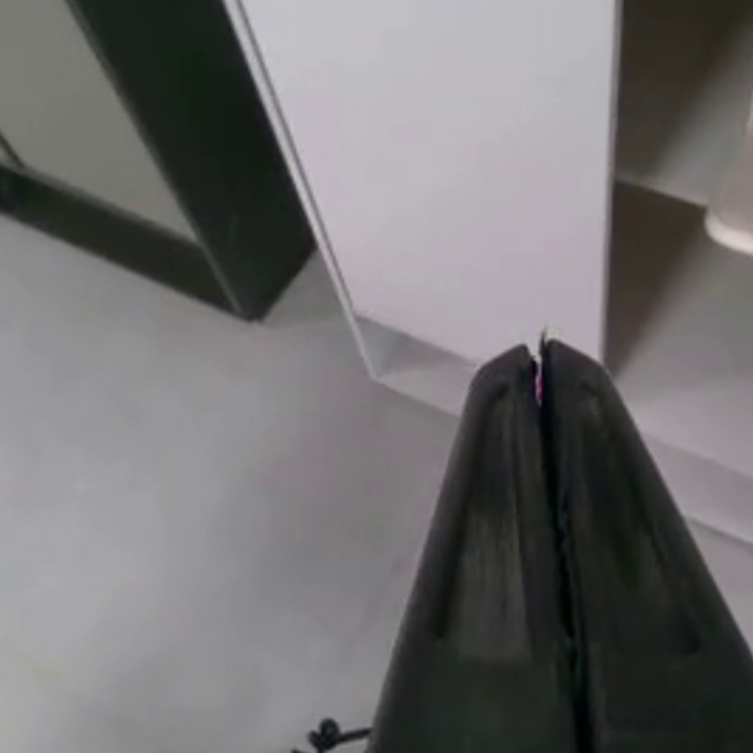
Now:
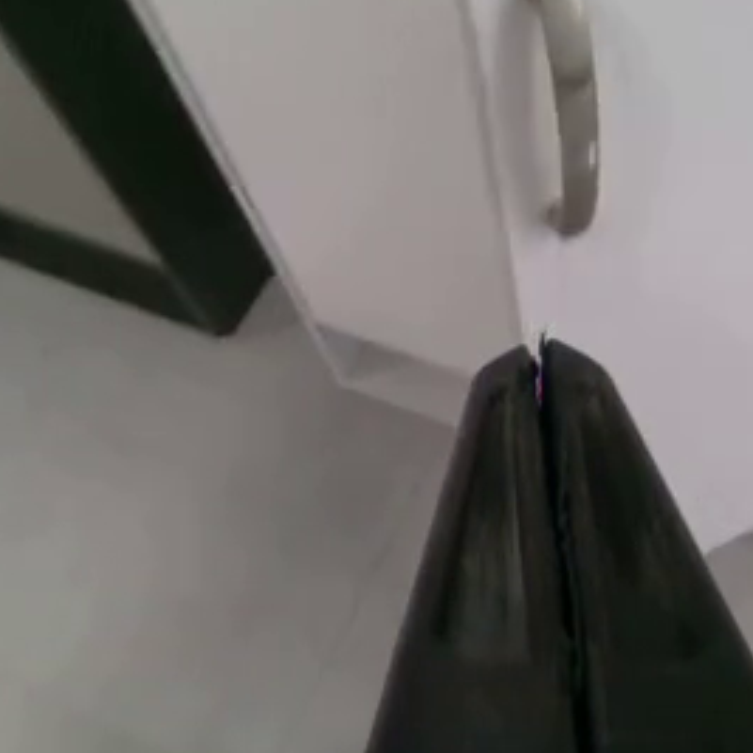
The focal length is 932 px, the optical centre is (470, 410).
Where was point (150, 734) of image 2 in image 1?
[155, 725]
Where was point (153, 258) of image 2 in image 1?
[192, 236]
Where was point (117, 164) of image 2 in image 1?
[167, 136]
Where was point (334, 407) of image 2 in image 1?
[364, 402]
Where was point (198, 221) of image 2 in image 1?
[241, 202]
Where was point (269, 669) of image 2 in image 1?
[282, 666]
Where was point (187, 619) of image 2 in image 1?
[200, 608]
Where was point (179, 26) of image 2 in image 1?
out of view
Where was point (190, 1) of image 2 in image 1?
out of view
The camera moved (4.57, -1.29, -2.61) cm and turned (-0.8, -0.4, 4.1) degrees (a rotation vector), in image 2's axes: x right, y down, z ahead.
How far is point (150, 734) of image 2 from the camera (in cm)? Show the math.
Match in image 1: (155, 725)
Lens distortion: small
Without the rotation = (155, 725) rotated by (0.8, 0.4, -4.1) degrees = (186, 731)
Shift in x = 186 - 150 = 36 px
Pixels from centre = 186 - 470 = -284 px
Depth = (focal length × move right - pixels from centre × move ahead) / shift = (932 × 4.57 - (-284) × (-2.61)) / 36 = (4259.24 - 741.24) / 36 = 3518 / 36 = 97.7 cm
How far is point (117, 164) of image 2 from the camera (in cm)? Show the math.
Match in image 1: (167, 136)
Lens distortion: small
Without the rotation = (167, 136) rotated by (0.8, 0.4, -4.1) degrees = (154, 145)
Shift in x = 154 - 117 = 37 px
Pixels from centre = 154 - 470 = -316 px
Depth = (focal length × move right - pixels from centre × move ahead) / shift = (932 × 4.57 - (-316) × (-2.61)) / 37 = (4259.24 - 824.76) / 37 = 3434.48 / 37 = 92.8 cm
